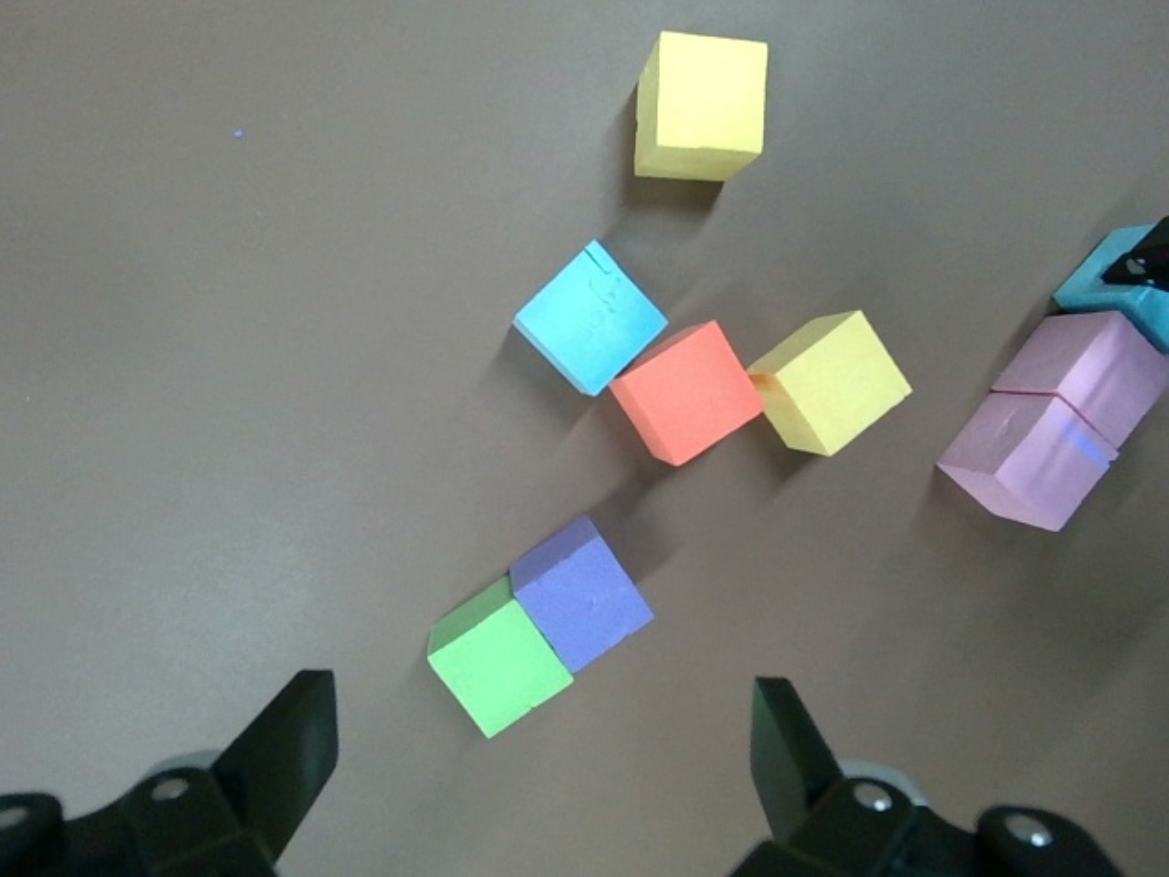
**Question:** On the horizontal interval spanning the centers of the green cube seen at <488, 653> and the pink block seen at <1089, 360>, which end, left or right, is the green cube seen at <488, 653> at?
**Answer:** left

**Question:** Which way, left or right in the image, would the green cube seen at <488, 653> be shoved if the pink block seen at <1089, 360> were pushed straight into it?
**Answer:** left

